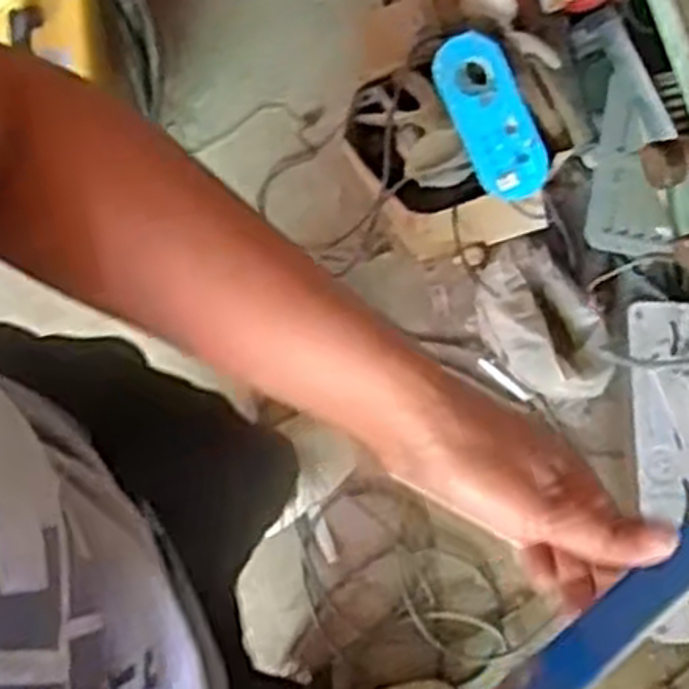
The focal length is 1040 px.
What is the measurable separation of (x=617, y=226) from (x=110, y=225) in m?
0.94

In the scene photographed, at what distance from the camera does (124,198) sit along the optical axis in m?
0.39

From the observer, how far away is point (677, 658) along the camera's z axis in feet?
4.19

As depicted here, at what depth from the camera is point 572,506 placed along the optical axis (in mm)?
437

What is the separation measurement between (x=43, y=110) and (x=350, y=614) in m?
1.07

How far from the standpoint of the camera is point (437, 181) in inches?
46.94

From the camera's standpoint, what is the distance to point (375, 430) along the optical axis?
1.417ft

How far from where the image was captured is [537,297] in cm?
129.4

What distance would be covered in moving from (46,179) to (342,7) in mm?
1129

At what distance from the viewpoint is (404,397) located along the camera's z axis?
16.63 inches

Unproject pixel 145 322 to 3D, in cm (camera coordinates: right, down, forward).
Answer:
(-7.9, -1.0, 42.0)

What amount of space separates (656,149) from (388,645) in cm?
86.0

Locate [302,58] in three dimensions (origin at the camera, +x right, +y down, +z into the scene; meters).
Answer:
(-0.059, -0.400, 1.422)

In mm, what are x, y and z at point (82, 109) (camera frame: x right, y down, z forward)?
(-97, -88, 384)

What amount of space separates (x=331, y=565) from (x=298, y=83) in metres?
0.65

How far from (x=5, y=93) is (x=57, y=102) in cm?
1.8

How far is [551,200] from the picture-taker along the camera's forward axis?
132.1 centimetres

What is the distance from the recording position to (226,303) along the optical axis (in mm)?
414
